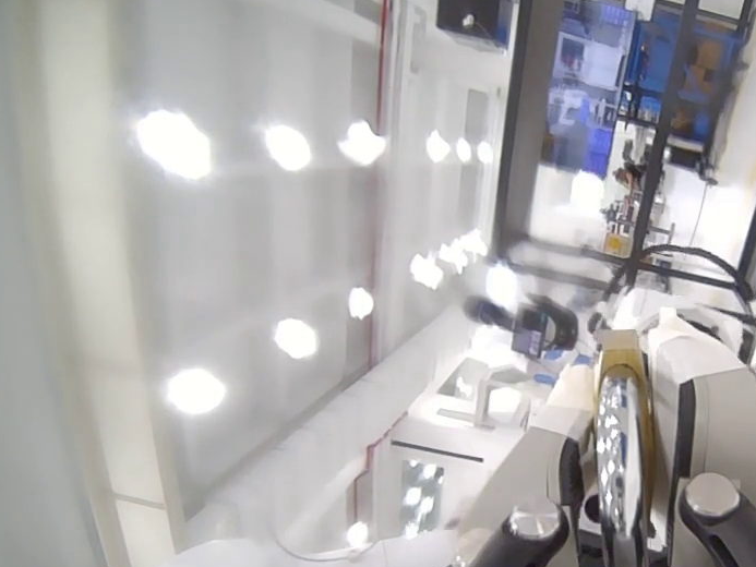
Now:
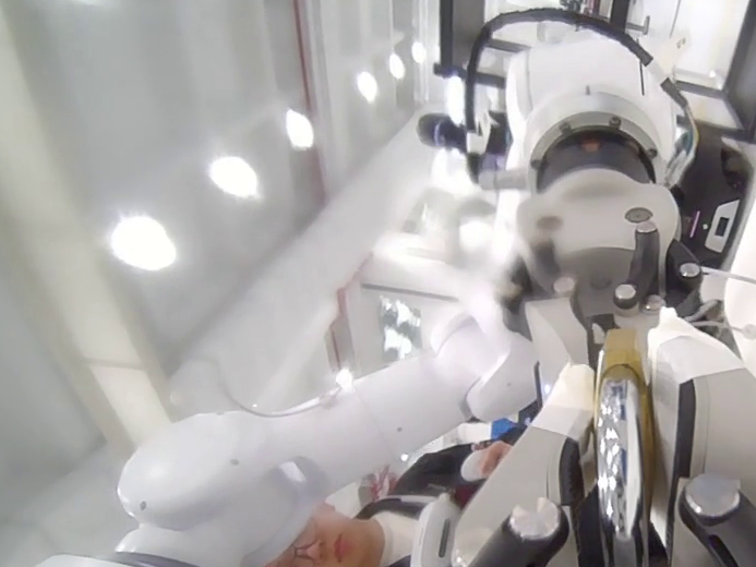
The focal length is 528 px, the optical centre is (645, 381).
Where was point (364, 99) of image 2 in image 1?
[420, 282]
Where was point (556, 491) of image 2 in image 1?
on the gripper
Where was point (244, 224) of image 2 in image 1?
[293, 380]
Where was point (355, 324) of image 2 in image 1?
[378, 480]
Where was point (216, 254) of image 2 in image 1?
[261, 405]
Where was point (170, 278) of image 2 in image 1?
[213, 423]
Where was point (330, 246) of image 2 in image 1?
[367, 404]
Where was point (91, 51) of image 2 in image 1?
[189, 224]
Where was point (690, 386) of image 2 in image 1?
moved
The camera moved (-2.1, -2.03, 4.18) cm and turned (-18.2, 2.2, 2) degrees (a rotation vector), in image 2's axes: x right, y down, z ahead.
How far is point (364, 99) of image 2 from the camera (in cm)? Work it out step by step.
In image 1: (420, 282)
Lens distortion: small
Corrected for the turn = (420, 282) rotated by (18.2, -2.2, -2) degrees = (360, 97)
Disparity in x = 360 − 364 = -4 px, too small to triangulate
Depth by eye ≈ 473.5 cm
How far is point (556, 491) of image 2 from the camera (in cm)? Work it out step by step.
In image 1: it moves with the camera, so can't triangulate
Depth by eye ≈ 9.1 cm
